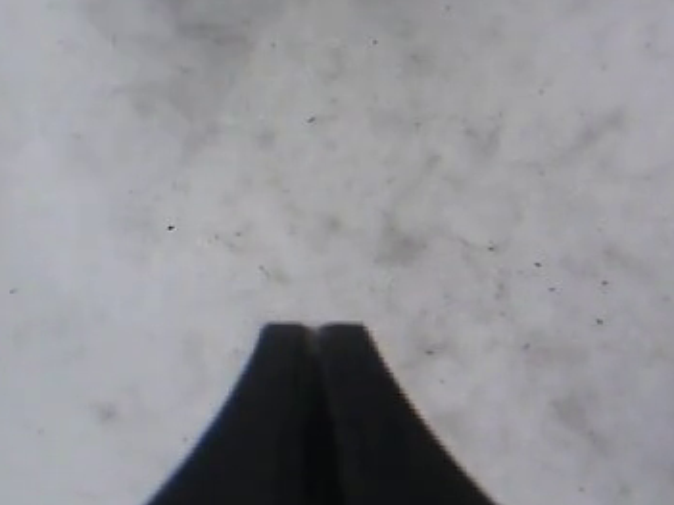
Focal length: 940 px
How far away from the viewer does pixel (550, 450) sit (mm)? A rough figure will do.
297 millimeters
I need to know: is pixel (20, 85) nearer the camera than pixel (396, 204) is?
no
I'm trying to tell which is farther from the camera, pixel (248, 479) or pixel (511, 300).
pixel (511, 300)
what's the real distance pixel (550, 450) to pixel (114, 242)
Report lengths in mm. A rough figure will do.
174 millimeters
Distance, pixel (20, 85) to pixel (392, 344) (mm)? A rough figure will do.
188 millimeters
How far away does pixel (114, 242) sit from the point where this was shot (mm)? A rough figure will do.
360 millimeters
At what distance from the camera does pixel (392, 344) appear (mm)? A rough figure will do.
316 millimeters
Can you measure pixel (511, 300) to pixel (248, 479) (mm)? A rough figure will do.
226 millimeters
